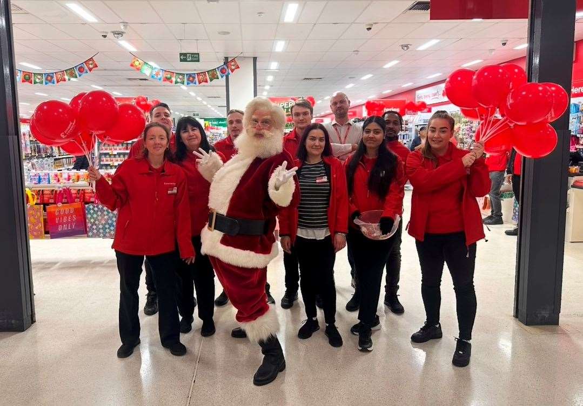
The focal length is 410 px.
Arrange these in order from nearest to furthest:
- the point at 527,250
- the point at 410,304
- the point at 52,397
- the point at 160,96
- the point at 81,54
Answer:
the point at 52,397 → the point at 527,250 → the point at 410,304 → the point at 81,54 → the point at 160,96

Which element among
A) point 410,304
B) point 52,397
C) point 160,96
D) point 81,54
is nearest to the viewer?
point 52,397

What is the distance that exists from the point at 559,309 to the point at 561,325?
120 millimetres

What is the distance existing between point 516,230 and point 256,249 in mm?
4898

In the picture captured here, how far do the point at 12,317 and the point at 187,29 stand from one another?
613 cm

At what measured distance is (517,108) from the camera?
223cm

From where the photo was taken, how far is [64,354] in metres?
2.56

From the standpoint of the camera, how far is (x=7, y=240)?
281 cm

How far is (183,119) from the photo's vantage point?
8.98ft

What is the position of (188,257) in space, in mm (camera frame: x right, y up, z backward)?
(-621, -328, -2439)

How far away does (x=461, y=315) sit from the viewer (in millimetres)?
2424

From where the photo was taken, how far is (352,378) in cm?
227

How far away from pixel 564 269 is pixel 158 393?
163 inches

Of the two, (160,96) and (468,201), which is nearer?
(468,201)

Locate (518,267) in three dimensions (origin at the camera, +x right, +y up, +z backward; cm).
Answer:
(164, -47, -292)

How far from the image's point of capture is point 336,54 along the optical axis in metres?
9.90

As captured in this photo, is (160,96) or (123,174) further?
(160,96)

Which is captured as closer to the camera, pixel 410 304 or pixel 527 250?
pixel 527 250

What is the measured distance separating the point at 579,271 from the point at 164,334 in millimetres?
4103

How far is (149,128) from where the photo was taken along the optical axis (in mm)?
2396

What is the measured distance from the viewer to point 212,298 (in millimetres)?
2775

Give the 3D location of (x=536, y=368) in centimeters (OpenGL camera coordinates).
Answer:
(143, -96, -236)

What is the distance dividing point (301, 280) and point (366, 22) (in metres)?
6.03
